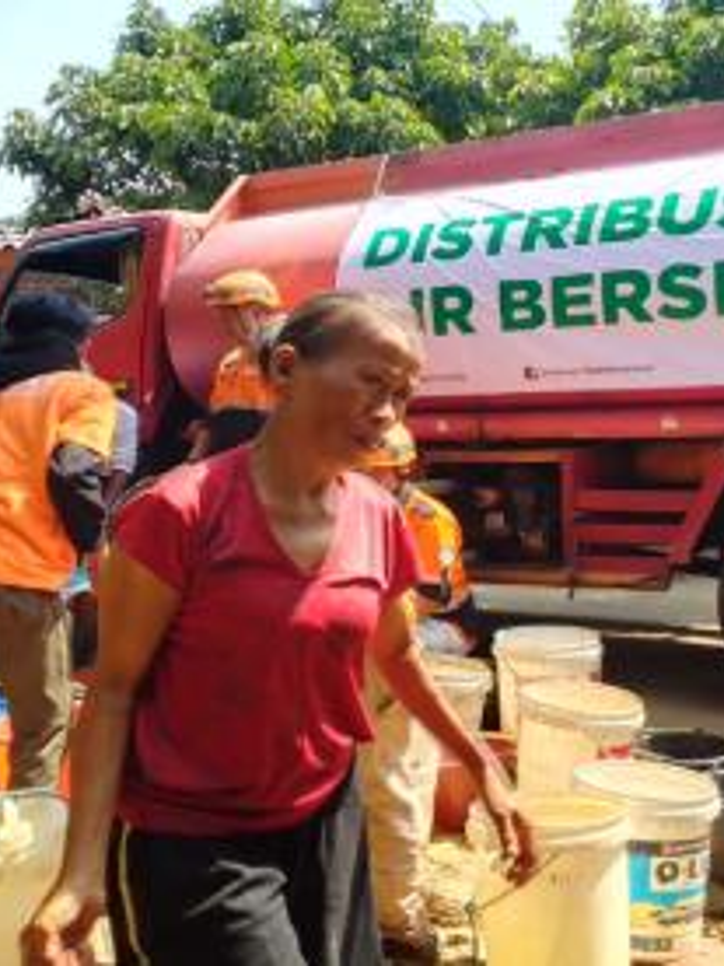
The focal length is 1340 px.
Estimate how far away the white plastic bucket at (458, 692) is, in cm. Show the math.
Edge pixels: (472, 657), (472, 731)
Physical span ≈ 21.7 cm
Apparent span = 731 - 657 = 74 px
Depth = focal length · physical span / apparent span = 1340 · 21.7 / 74 = 392.9 cm
